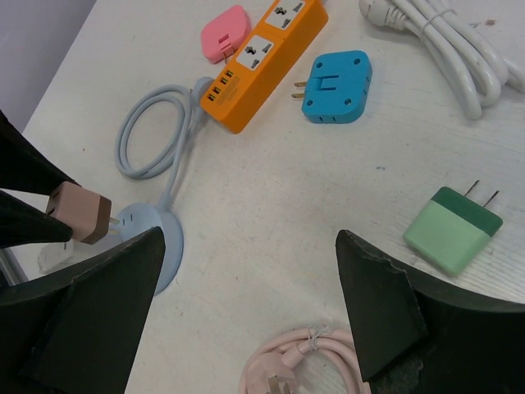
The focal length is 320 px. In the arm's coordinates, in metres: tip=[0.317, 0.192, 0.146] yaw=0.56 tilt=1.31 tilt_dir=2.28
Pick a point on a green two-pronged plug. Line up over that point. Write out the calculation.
Green two-pronged plug: pixel (453, 229)
Going straight down, the gripper lands at: (334, 276)
Error right in the image ≈ 0.087 m
Error up in the image ≈ 0.019 m
Image right, in the arm's axes = (cos(yaw), sin(yaw)) = (cos(0.56), sin(0.56)) = (0.847, 0.531)
Image up, in the arm's axes = (-sin(yaw), cos(yaw)) = (-0.531, 0.847)
Move = error right × image right + error up × image up = 0.087 × (0.847, 0.531) + 0.019 × (-0.531, 0.847) = (0.064, 0.062) m
Target = tip + move = (0.317, 0.192) + (0.064, 0.062) = (0.381, 0.254) m
Distance to move = √(0.064² + 0.062²) = 0.089 m
Lined up before the move (within 0.02 m)? 0.089 ≥ 0.02, so no
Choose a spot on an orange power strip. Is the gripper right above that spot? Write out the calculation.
Orange power strip: pixel (290, 25)
Going straight down, the gripper lands at: (334, 276)
Error right in the image ≈ -0.012 m
Error up in the image ≈ 0.237 m
Image right, in the arm's axes = (cos(yaw), sin(yaw)) = (cos(0.56), sin(0.56)) = (0.847, 0.531)
Image up, in the arm's axes = (-sin(yaw), cos(yaw)) = (-0.531, 0.847)
Move = error right × image right + error up × image up = -0.012 × (0.847, 0.531) + 0.237 × (-0.531, 0.847) = (-0.136, 0.194) m
Target = tip + move = (0.317, 0.192) + (-0.136, 0.194) = (0.181, 0.386) m
Distance to move = √((-0.136)² + 0.194²) = 0.237 m
Lined up (within 0.02 m)? 0.237 ≥ 0.02, so no
